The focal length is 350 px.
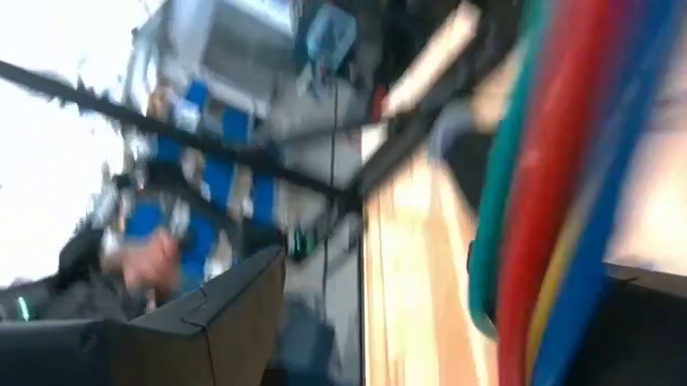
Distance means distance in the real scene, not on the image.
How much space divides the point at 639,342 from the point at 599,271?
12 mm

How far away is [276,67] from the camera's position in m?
3.328

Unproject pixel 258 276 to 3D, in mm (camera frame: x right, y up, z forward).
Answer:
(-21, -20, 85)

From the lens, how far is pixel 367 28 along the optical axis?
2225 mm

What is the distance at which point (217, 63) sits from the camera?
3300 mm

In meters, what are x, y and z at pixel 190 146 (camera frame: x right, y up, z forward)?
(-0.223, 0.071, 0.506)

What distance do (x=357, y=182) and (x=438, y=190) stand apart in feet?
0.676

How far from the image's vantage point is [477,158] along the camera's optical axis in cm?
37.4

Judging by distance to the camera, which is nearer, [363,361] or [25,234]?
[363,361]

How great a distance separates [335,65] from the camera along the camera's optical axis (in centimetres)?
240.3

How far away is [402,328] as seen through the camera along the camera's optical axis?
0.418 m

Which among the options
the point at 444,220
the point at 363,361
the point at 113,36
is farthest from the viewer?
the point at 113,36

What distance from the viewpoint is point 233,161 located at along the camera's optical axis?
532mm

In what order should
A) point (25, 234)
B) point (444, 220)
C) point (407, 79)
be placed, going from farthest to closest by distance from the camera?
point (25, 234), point (407, 79), point (444, 220)

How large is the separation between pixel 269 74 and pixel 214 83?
561 mm

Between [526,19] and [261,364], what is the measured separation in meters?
0.420

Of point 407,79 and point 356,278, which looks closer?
point 356,278

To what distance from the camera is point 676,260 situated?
0.208 meters

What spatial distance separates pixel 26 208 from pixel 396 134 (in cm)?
272.4

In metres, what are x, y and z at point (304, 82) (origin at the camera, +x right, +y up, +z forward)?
(-0.307, 0.884, 2.718)

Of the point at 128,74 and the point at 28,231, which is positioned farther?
the point at 128,74

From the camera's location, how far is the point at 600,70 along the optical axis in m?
0.054

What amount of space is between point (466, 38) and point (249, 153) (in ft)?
1.138
